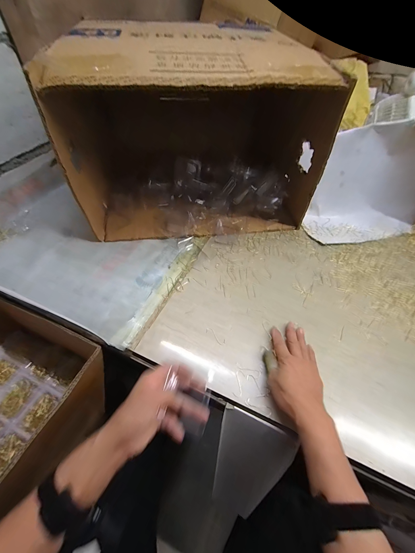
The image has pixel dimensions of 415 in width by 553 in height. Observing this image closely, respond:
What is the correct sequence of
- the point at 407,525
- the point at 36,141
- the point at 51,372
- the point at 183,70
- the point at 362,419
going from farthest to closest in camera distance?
the point at 407,525 > the point at 36,141 > the point at 51,372 > the point at 183,70 > the point at 362,419

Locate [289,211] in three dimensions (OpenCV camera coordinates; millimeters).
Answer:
(221, -176, 655)

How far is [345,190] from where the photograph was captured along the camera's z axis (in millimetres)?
697

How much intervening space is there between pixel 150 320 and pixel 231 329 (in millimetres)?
157

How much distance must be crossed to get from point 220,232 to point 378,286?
386mm

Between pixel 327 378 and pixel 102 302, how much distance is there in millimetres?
436

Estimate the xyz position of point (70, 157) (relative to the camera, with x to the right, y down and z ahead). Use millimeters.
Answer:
(-267, -232, 471)

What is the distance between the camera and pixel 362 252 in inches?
24.50

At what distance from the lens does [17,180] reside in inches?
24.44

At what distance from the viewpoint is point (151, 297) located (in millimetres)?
506

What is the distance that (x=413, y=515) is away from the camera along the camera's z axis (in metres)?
0.73

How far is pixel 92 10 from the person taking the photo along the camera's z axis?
637mm

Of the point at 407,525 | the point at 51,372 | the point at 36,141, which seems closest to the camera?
the point at 51,372

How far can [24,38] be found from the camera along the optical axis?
1.783ft

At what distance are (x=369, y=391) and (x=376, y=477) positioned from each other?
0.11m

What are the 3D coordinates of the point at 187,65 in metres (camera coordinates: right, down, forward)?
(-0.034, -0.369, 0.423)

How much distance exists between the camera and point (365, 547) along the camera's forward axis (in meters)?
0.24

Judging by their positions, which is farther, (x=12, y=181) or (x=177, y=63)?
(x=12, y=181)

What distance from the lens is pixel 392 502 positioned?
0.71 m

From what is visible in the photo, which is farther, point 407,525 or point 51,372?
point 407,525

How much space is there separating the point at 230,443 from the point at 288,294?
300 mm

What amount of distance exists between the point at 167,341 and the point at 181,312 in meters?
0.07
